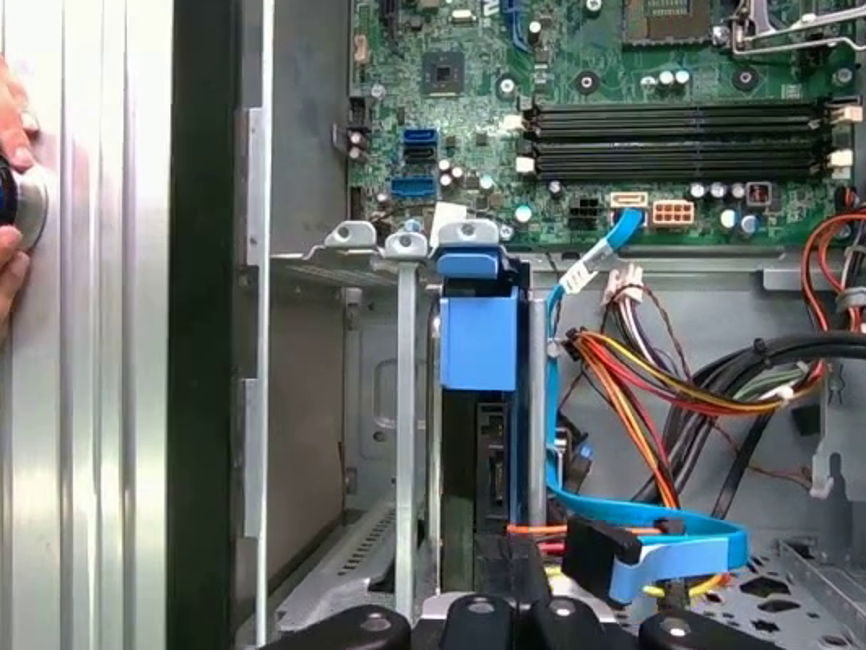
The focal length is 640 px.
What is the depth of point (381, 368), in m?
0.347
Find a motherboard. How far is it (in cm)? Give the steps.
Location: (553, 75)
Edges: (351, 86), (857, 86)
Apparent size = 857 - 351 = 506 px
Actual size ≈ 24.7 cm
Depth = focal length × actual size / apparent size = 640 × 24.7 / 506 = 31.2 cm
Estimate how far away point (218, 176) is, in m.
0.177
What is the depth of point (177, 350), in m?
0.178
